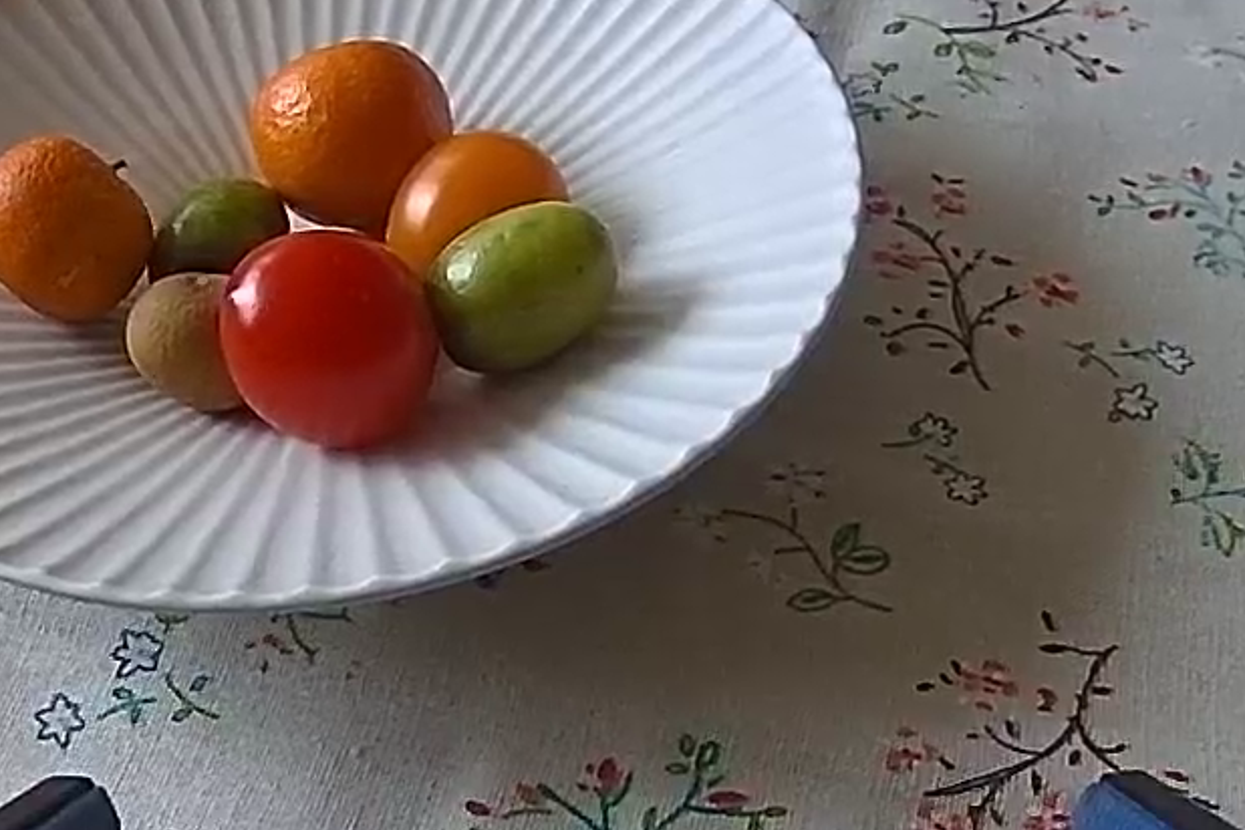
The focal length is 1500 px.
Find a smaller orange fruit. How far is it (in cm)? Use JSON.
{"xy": [474, 190], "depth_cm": 27.2}
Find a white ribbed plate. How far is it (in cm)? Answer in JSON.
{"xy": [692, 39], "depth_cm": 30.8}
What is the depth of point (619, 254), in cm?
28.6
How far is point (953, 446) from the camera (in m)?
0.28
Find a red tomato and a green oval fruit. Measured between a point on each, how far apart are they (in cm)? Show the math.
Red tomato: at (329, 341), depth ≈ 24.2 cm
Green oval fruit: at (524, 285), depth ≈ 25.4 cm
Difference across the image ≈ 3.3 cm
Depth difference = 25.4 - 24.2 = 1.2 cm
Total distance = √(difference across the image² + depth difference²) = √(3.3² + 1.2²) = 3.5 cm
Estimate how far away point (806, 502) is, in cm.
27.1
